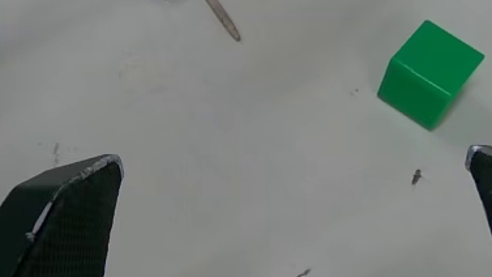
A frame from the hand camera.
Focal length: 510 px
| gripper opening for the green block | 3 centimetres. |
